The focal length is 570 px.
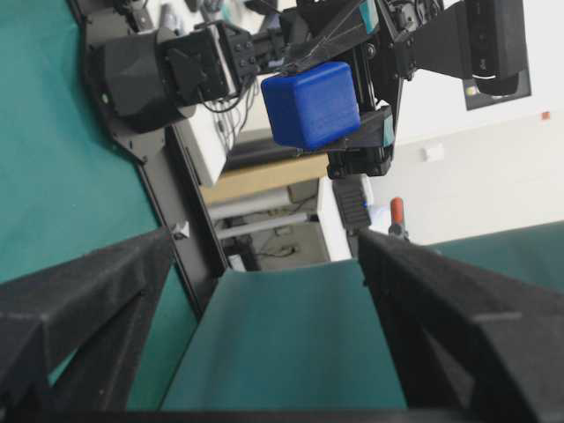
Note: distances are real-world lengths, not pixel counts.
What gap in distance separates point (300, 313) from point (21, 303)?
0.70 meters

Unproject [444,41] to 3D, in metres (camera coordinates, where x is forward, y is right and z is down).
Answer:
(0.407, 0.118, -0.127)

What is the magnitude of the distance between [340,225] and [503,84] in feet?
5.22

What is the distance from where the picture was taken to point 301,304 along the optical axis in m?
0.79

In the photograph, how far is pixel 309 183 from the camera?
71.38 inches

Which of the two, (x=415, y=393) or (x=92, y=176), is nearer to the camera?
(x=415, y=393)

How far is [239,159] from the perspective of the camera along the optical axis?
167.2 centimetres

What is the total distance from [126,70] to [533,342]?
2.152 ft

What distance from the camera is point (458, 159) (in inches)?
95.82

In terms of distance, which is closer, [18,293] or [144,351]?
[18,293]

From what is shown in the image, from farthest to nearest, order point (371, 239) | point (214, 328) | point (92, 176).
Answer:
1. point (214, 328)
2. point (92, 176)
3. point (371, 239)

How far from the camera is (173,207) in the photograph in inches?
32.13

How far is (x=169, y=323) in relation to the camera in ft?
2.49

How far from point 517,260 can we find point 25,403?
2.449 ft

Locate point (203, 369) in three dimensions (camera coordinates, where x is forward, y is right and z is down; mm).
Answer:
(718, -93, 186)

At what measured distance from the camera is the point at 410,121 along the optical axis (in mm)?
2275

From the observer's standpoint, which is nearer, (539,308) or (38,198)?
(539,308)

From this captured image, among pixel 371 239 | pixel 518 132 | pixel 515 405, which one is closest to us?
pixel 515 405

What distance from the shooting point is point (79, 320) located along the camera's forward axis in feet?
0.32

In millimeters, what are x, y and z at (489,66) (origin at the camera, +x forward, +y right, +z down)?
(387, 143, -104)

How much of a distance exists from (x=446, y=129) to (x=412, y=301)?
228.0 cm

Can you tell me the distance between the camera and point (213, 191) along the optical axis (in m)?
1.71

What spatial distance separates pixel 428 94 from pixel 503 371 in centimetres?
229.3
